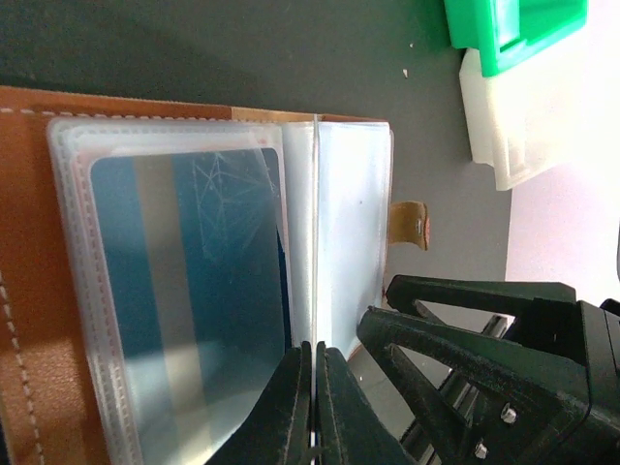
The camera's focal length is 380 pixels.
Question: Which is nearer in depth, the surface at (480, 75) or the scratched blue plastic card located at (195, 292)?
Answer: the scratched blue plastic card located at (195, 292)

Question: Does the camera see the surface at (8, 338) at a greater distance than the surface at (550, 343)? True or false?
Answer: false

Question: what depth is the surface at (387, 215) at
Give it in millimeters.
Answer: around 173 mm

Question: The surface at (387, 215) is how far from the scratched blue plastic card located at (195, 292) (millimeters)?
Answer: around 110 mm

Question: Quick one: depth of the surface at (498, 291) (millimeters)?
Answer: around 169 mm

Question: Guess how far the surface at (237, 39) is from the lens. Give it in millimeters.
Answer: around 105 mm

